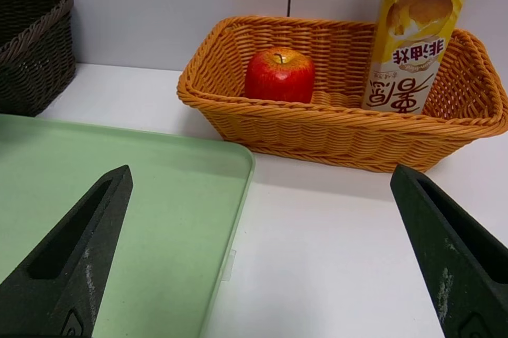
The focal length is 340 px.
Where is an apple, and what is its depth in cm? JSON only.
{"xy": [280, 68], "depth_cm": 35.9}
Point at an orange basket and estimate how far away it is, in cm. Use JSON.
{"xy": [322, 131], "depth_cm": 32.8}
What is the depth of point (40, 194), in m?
0.37
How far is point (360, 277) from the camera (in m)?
0.29
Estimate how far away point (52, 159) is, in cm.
40.9
